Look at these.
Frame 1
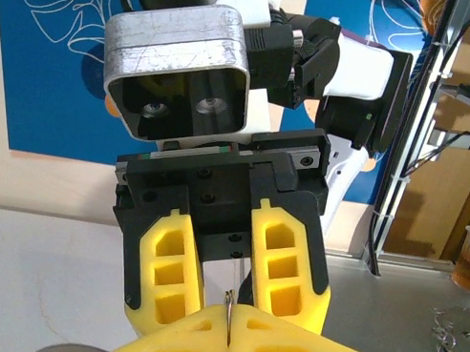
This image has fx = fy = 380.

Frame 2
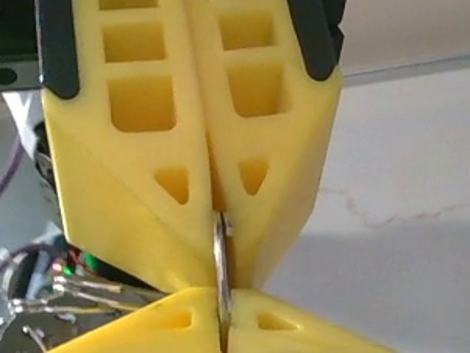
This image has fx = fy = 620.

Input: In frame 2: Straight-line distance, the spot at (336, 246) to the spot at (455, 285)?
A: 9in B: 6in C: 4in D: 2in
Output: C
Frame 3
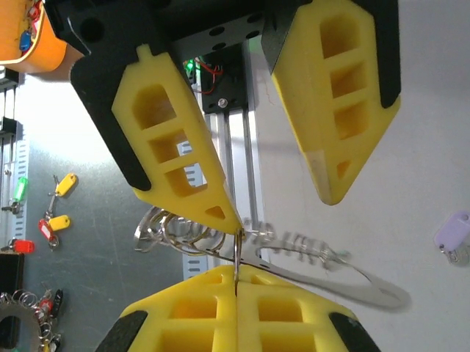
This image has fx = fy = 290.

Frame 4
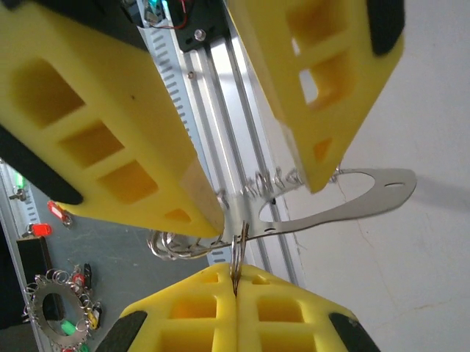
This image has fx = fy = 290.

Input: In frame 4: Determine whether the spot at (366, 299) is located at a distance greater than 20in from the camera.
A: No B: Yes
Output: A
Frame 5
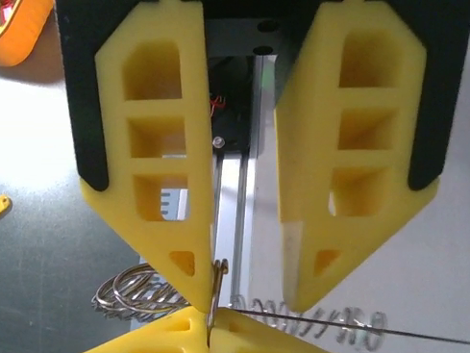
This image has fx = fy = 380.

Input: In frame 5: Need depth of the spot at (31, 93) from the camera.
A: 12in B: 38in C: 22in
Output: C
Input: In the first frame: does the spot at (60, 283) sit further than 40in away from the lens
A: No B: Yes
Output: A
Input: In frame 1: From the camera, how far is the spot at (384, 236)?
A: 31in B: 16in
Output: A
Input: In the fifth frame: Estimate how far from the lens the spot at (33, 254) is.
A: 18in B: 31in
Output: A
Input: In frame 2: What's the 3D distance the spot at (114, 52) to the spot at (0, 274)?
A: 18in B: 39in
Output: A
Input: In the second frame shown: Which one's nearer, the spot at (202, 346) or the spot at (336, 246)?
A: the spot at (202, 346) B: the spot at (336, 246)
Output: A
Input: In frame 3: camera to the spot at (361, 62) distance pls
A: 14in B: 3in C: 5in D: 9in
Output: B
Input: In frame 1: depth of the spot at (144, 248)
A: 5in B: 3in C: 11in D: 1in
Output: A
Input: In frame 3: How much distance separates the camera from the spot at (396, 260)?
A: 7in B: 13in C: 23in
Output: B
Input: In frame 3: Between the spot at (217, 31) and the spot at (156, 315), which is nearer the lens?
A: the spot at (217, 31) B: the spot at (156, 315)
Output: B
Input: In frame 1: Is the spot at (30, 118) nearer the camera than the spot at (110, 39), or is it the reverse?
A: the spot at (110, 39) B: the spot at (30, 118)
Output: A
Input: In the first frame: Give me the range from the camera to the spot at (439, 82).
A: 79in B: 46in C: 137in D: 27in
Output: D
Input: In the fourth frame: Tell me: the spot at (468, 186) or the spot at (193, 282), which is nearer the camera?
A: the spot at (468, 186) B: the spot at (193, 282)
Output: B
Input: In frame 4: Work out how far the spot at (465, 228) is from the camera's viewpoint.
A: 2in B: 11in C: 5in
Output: B
